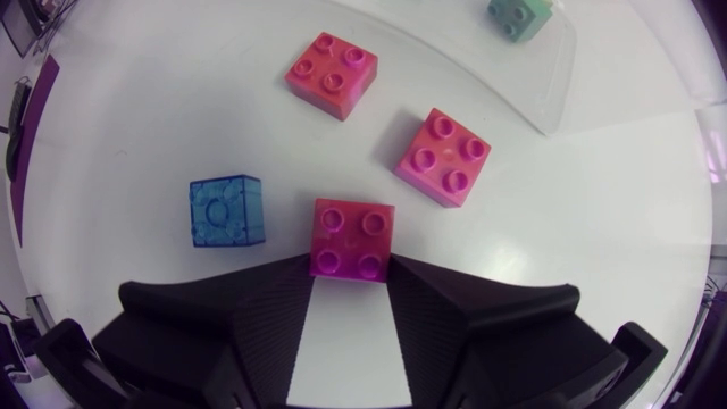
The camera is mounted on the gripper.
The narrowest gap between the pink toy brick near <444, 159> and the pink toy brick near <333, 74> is 3.1 centimeters.
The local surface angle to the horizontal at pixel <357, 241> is 3 deg.
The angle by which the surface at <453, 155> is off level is 4 deg.
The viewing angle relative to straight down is 2 deg.
